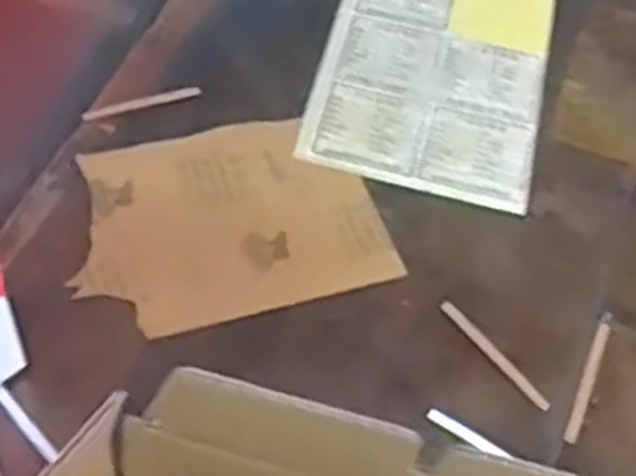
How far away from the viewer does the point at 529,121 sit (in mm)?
801

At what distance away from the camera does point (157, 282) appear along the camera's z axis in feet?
2.172

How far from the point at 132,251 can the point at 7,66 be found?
0.224 m

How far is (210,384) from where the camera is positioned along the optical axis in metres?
0.267

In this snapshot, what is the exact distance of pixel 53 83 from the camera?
0.796 meters

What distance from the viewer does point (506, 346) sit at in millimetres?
676

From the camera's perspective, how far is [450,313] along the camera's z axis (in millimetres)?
686

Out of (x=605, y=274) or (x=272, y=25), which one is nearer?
(x=605, y=274)

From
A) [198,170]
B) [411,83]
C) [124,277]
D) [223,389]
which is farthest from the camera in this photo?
[411,83]

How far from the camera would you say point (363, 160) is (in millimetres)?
753

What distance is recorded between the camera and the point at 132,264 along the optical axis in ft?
2.189

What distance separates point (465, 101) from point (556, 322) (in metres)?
0.208

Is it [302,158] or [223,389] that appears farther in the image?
[302,158]

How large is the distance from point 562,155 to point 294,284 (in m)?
0.249

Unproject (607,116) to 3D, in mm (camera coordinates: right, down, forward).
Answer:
(230, -98, 808)

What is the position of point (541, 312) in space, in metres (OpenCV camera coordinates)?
(0.153, 0.051, 0.695)

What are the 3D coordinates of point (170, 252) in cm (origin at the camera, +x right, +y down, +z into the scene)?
(-10.3, 1.0, 68.1)

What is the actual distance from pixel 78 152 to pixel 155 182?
0.065m

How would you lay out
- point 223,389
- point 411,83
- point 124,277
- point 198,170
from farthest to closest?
point 411,83 → point 198,170 → point 124,277 → point 223,389

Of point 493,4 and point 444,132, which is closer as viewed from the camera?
point 444,132

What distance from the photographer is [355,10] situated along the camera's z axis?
85.1 cm

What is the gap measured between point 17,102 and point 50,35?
65 millimetres

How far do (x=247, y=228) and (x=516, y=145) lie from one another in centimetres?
22.9
